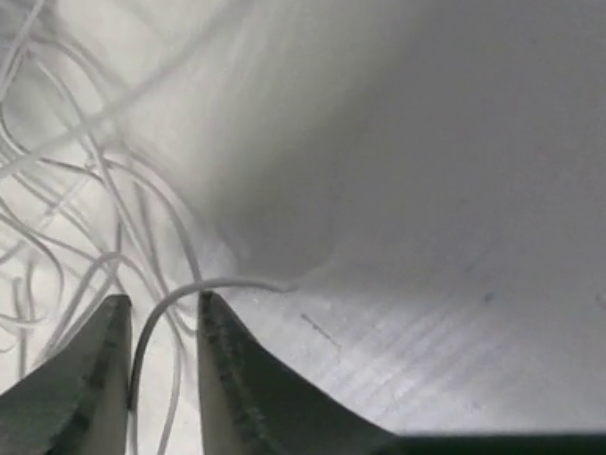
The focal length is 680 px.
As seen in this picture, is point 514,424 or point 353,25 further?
point 514,424

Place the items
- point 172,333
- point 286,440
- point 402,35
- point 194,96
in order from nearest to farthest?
point 286,440, point 402,35, point 194,96, point 172,333

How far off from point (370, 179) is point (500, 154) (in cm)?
2.3

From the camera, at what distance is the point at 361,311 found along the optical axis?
0.148 m

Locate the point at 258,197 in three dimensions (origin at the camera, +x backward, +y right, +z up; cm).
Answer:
(-14.6, -1.0, 0.6)

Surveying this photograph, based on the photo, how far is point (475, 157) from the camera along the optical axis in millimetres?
123

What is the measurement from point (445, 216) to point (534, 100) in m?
0.026

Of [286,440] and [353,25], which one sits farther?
[353,25]

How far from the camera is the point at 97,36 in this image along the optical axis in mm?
145

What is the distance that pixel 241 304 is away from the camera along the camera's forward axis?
0.162 metres

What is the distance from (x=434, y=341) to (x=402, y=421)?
0.025 metres

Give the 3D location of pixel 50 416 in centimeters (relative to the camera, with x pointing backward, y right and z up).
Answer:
(-7.6, -3.0, -2.3)

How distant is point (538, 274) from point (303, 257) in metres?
0.045

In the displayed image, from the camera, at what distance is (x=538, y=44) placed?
0.363 ft

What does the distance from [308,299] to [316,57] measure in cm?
5.4

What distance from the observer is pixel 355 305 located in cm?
14.8

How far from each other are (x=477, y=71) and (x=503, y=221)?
2.7 centimetres

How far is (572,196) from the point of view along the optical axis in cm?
11.9

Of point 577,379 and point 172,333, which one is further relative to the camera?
point 172,333

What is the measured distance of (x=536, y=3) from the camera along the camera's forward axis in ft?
0.356

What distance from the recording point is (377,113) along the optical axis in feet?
0.415

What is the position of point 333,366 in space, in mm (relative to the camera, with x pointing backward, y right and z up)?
(-158, 6, -32)

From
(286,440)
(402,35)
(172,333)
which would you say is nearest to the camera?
(286,440)
